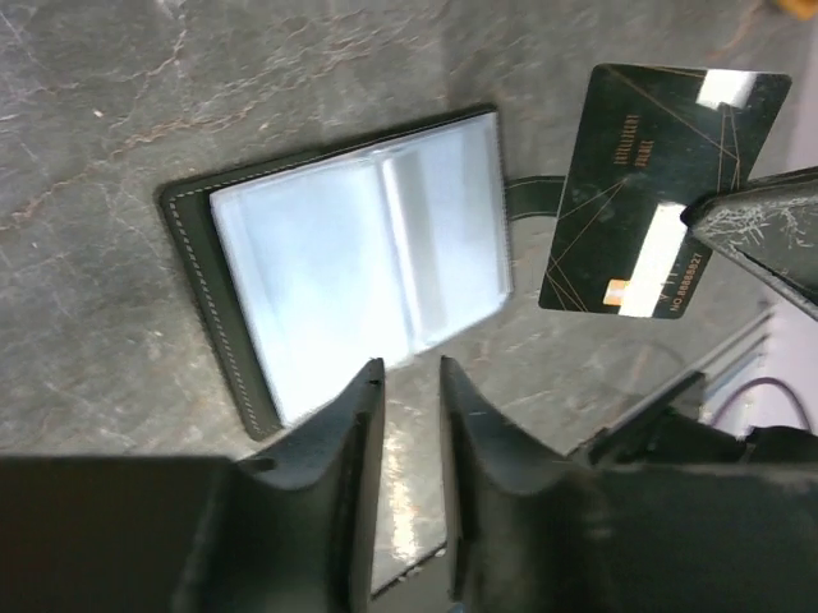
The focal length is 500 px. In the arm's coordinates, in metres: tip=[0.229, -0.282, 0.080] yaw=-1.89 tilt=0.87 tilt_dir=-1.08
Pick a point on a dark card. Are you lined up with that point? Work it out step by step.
Dark card: pixel (669, 137)
Spot straight below the gripper: (308, 324)
Offset right in the picture ~ 0.065 m
Offset up in the picture ~ 0.068 m
Picture right, in the arm's axes = (cos(yaw), sin(yaw)) = (cos(-1.89), sin(-1.89)) = (-0.314, -0.949)
Picture up, in the arm's axes = (-sin(yaw), cos(yaw)) = (0.949, -0.314)
Move = offset right * picture right + offset up * picture up = 0.065 * (-0.314, -0.949) + 0.068 * (0.949, -0.314) = (0.044, -0.083) m
Goal = tip + move = (0.229, -0.282) + (0.044, -0.083) = (0.273, -0.365) m
Distance to move = sqrt(0.044**2 + (-0.083)**2) = 0.094 m
Lined up (within 0.02 m)? 0.094 >= 0.02, so no
